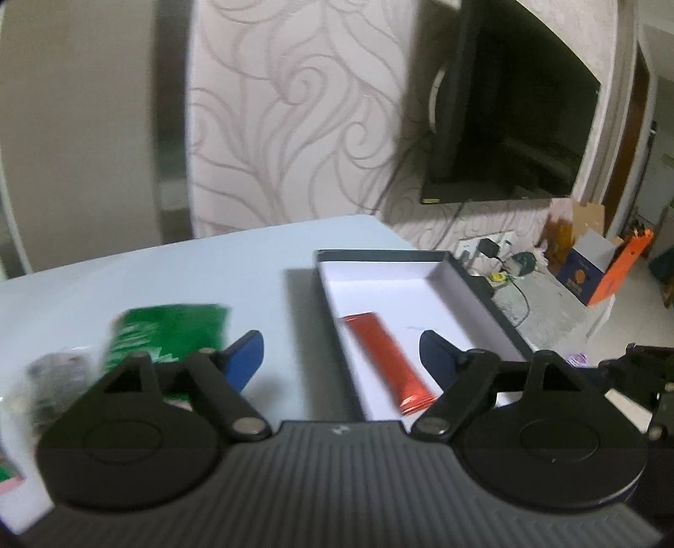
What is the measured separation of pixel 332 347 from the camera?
0.275 metres

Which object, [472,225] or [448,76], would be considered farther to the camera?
[472,225]

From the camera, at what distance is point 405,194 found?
0.707m

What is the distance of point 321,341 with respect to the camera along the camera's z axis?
28.0 cm

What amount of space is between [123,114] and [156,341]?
33.8cm

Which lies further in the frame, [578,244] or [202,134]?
[578,244]

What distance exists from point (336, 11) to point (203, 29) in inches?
8.82

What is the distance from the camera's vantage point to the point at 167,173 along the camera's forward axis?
383 millimetres

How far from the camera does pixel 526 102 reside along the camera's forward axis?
0.618 metres

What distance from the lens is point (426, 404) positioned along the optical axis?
22.3 cm

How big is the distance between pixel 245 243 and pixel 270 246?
0.111ft

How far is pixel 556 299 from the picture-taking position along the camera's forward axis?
1.023 metres

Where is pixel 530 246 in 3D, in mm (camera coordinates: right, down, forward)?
(841, -61, 1222)

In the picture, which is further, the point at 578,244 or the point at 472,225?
the point at 578,244

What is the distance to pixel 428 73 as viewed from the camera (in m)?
0.555

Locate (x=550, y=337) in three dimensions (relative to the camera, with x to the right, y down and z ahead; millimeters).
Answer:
(689, 256, 847)

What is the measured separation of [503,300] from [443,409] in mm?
1070

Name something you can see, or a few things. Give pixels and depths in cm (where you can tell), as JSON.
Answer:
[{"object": "green bag", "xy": [169, 333], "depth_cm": 17.7}, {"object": "TV", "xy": [510, 139], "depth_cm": 66.0}, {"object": "silvery packet", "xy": [55, 375]}]
